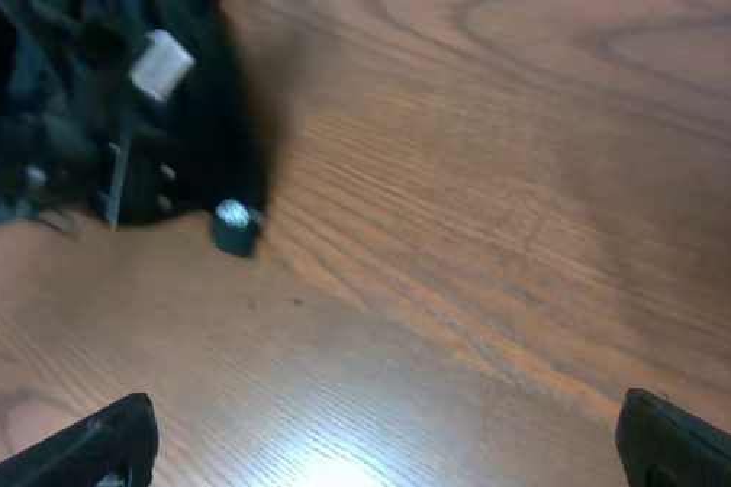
[request] What size is the white inner tag at x=163, y=65 along its longest edge in centimeters? Just the number.
[reply] 3.9
[request] Camera-to-white inner tag at x=163, y=65 range in centimeters? Just the number.
[reply] 29.8
